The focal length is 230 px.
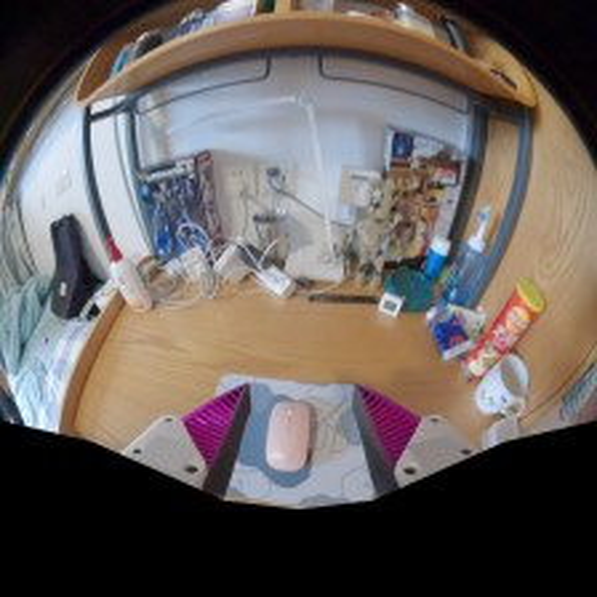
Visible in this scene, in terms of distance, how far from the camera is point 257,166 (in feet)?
1.635

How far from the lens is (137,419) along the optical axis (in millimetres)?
301

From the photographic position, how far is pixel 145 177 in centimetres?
42.9

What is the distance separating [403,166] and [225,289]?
497mm

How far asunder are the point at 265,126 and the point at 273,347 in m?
0.491

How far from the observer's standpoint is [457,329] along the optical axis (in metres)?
0.418

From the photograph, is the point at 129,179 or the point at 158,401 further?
the point at 129,179

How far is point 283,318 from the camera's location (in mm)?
483

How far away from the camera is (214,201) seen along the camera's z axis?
55.0 centimetres

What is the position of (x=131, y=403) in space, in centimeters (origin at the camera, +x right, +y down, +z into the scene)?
(-32.1, 20.4, 32.2)

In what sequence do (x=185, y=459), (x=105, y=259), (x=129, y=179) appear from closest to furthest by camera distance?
(x=185, y=459) → (x=129, y=179) → (x=105, y=259)

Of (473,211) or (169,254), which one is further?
(169,254)

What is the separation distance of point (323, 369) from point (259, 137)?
523 mm

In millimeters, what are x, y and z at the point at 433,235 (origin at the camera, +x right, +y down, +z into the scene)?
(341, -157, 508)

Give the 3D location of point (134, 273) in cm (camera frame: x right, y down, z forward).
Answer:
(-37.0, -5.5, 42.7)

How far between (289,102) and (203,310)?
0.518 m

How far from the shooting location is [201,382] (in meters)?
0.373

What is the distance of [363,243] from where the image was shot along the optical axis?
1.744ft

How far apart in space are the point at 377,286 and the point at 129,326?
2.037 feet

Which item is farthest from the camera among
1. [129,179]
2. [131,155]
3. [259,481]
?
[129,179]

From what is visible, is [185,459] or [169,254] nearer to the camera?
[185,459]

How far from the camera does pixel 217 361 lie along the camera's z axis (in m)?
0.406

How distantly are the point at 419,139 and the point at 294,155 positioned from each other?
0.292 metres
